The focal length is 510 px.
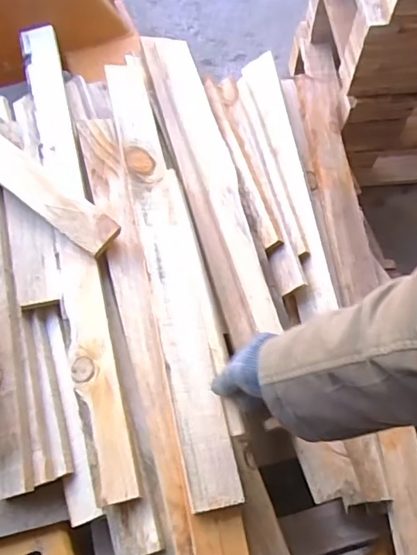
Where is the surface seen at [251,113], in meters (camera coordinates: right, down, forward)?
(0.071, -0.275, 0.886)

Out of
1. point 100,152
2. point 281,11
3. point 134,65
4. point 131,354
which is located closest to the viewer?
point 131,354

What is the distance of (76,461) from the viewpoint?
649 millimetres

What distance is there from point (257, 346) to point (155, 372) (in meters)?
0.172

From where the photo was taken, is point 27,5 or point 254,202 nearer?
point 254,202

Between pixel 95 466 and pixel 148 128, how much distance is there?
0.523 metres

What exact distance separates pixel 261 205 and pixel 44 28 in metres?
0.497

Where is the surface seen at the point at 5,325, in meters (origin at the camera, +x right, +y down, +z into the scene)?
(-0.287, 0.068, 0.717)

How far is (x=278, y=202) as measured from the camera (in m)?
0.809

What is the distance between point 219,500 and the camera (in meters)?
0.570

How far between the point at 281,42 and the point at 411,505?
1052mm

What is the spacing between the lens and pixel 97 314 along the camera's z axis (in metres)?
0.690

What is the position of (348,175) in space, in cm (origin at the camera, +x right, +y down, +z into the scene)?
(23.1, -16.6, 86.1)

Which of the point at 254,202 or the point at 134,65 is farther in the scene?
the point at 134,65

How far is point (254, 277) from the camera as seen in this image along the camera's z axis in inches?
28.90

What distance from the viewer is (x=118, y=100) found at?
0.851 m

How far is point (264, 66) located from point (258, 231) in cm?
32.4

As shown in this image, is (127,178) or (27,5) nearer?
(127,178)

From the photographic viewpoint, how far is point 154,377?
2.157 ft

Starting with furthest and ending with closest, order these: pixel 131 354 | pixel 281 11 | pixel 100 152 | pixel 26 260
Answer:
pixel 281 11 → pixel 100 152 → pixel 26 260 → pixel 131 354

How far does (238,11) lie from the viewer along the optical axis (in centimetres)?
131.7

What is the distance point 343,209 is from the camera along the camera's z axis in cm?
83.5

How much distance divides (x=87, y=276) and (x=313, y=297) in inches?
12.98
